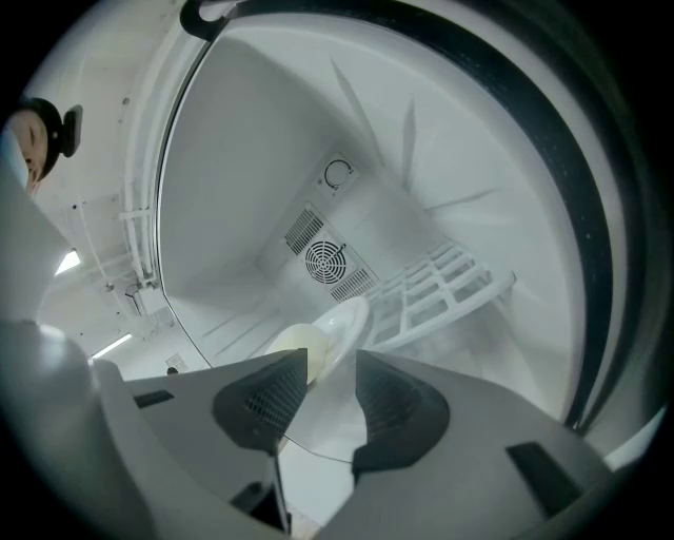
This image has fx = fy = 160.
Check whether point (430, 335) lies at a greater depth than point (450, 196). -> yes
Please tell me whether point (458, 259) or point (328, 146) is farther from the camera. -> point (328, 146)
Could you estimate how far point (306, 184) is from the camera? -> 25.2 centimeters
Find out if point (211, 225) is farther than 10 centimeters from the camera -> yes
quick q: point (396, 341) under 20 centimeters from the cam? -> yes
What's the distance between point (430, 335) and point (328, 146)? -> 36.0 centimeters
